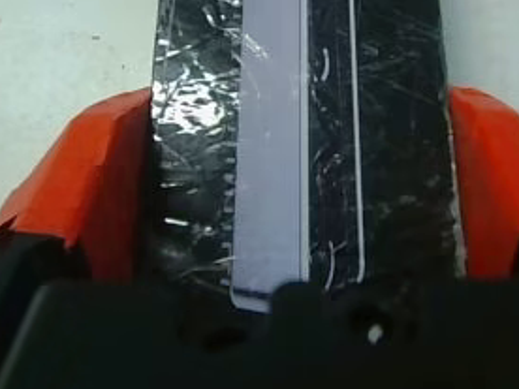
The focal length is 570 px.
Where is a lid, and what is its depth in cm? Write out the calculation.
Location: (294, 4)
Edges: (155, 77), (445, 66)
Apparent size = sqrt((445 - 155)^2 + (77 - 66)^2) = 290 px
Real size ≈ 6.2 cm
Distance = focal length * real size / apparent size = 570 * 6.2 / 290 = 12.2 cm
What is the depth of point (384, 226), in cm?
10.8
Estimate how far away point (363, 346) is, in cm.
5.6
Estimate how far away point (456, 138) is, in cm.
11.3
